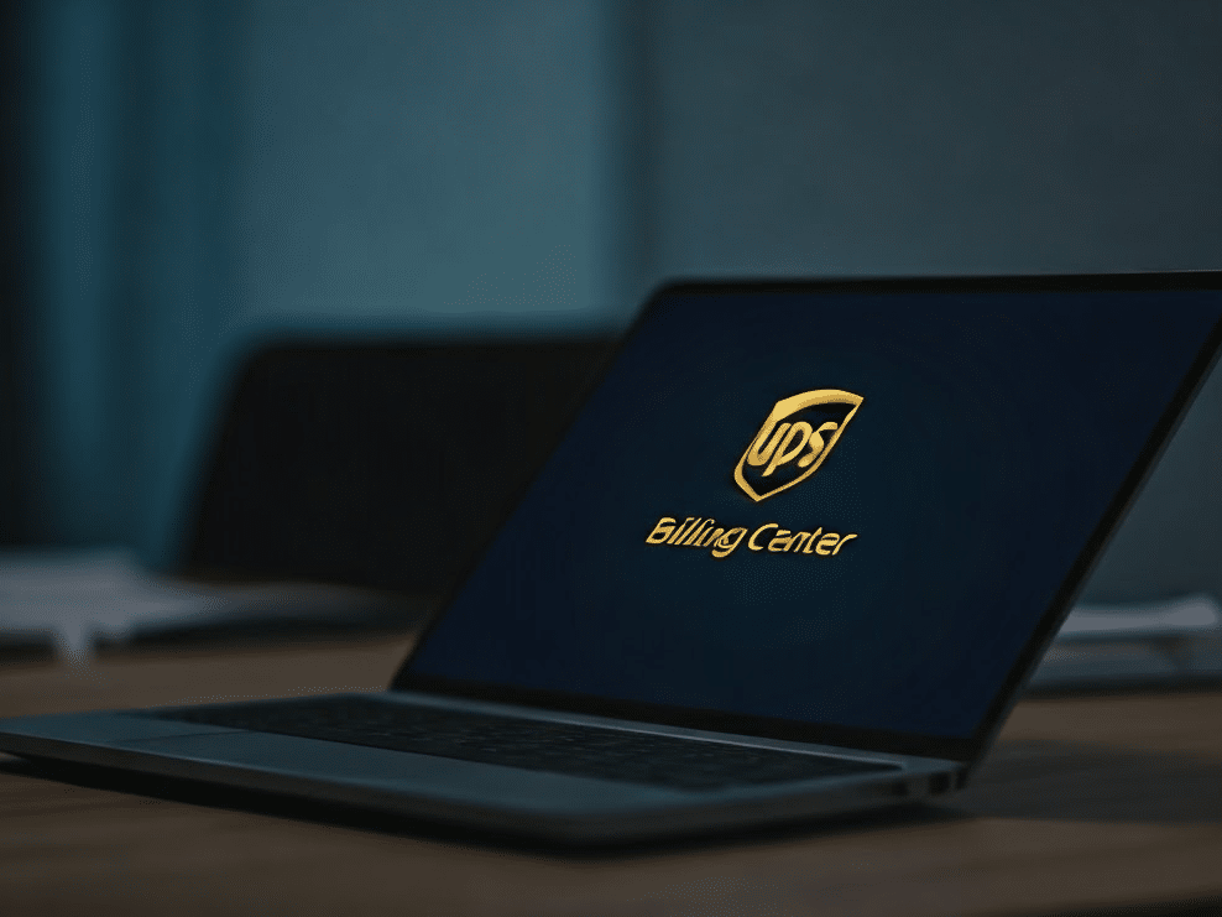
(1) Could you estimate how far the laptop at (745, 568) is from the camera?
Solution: 108.6 centimetres.
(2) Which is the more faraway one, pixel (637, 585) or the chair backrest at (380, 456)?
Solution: The chair backrest at (380, 456).
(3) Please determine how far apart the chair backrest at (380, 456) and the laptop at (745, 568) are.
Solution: 134.6 centimetres.
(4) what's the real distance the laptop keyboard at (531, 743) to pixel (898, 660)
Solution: 12.2 centimetres.
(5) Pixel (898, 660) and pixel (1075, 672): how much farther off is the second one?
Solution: 26.6 centimetres.
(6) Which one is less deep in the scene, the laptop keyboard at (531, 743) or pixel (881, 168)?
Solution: The laptop keyboard at (531, 743).
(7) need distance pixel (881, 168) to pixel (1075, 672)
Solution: 171.7 centimetres.
